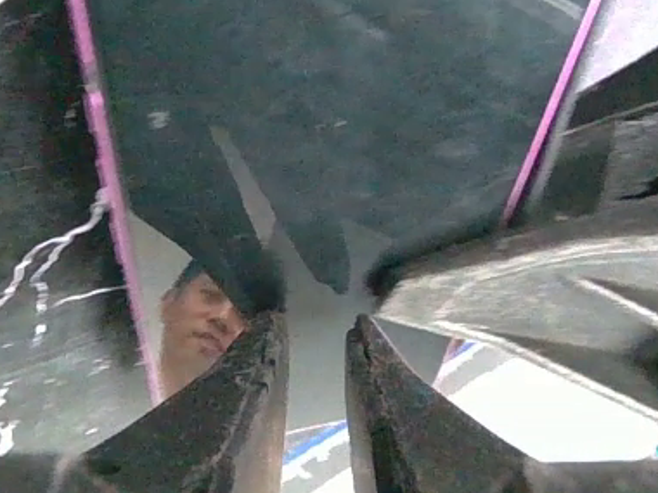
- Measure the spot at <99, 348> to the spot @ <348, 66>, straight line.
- 9.1 cm
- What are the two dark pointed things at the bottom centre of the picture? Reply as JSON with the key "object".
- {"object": "gripper fingers"}
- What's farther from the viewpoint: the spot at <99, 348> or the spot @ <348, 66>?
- the spot at <99, 348>
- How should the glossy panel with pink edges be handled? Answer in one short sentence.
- Grip it gently by its edges so the shiny surface isn't scratched or smudged.
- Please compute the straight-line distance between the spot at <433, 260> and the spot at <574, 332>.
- 3.8 cm
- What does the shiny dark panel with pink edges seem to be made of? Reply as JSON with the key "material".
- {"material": "glass or glossy plastic"}
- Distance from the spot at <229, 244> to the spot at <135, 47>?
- 4.4 cm
